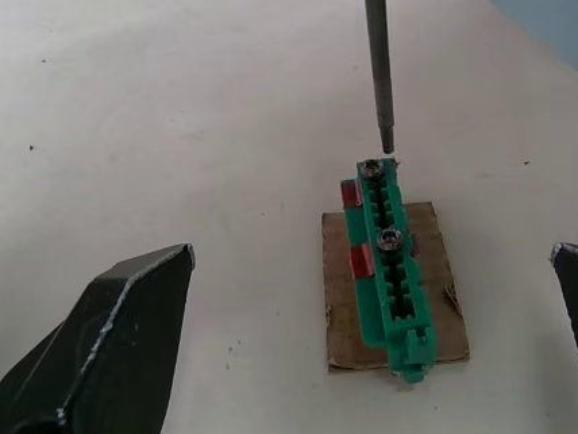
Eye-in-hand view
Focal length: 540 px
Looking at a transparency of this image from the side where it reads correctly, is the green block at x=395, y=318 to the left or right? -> right
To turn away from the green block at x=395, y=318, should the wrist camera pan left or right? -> left
